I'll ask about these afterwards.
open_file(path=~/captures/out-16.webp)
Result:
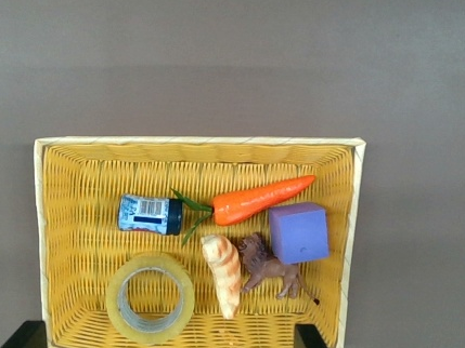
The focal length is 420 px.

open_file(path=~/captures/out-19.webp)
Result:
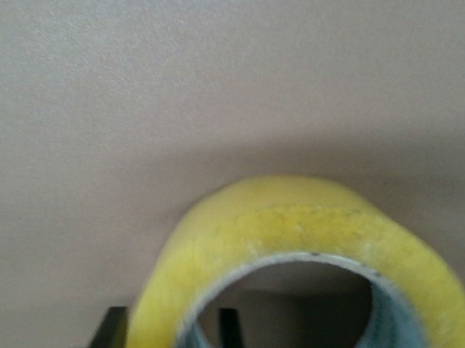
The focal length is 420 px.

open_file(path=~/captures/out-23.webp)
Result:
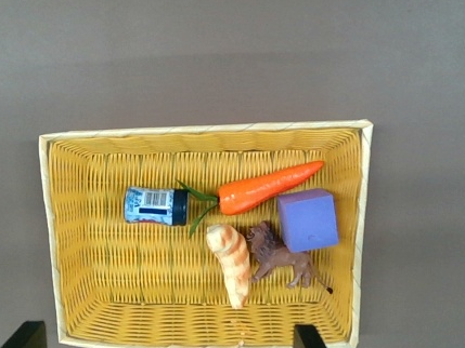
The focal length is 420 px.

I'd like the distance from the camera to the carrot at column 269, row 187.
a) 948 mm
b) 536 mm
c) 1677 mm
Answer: b
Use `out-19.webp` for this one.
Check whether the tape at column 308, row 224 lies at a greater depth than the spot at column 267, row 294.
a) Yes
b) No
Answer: b
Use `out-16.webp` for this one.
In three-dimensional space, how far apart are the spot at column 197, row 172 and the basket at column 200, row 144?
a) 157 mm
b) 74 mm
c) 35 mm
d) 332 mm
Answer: b
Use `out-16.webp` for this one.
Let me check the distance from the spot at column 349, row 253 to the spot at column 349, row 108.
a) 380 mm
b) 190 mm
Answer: b
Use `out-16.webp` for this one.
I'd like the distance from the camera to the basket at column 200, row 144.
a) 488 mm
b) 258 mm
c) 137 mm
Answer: a
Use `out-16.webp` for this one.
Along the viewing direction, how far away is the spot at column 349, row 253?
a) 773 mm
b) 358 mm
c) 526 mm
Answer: c
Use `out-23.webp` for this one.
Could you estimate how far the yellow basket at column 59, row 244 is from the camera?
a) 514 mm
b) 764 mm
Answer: a
